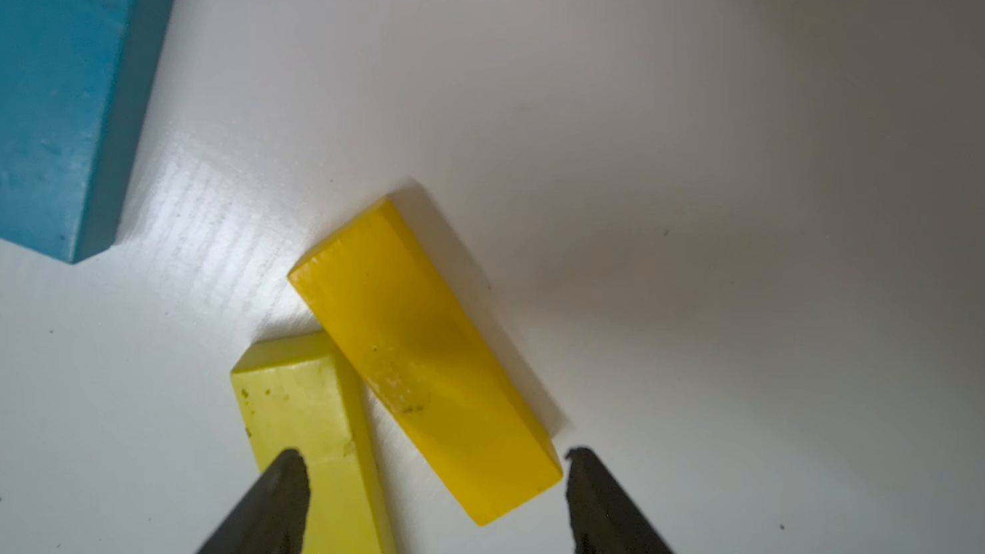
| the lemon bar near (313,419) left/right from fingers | left: 3.2 cm |
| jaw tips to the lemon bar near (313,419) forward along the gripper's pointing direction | 2.3 cm |
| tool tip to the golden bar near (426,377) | 2.8 cm |
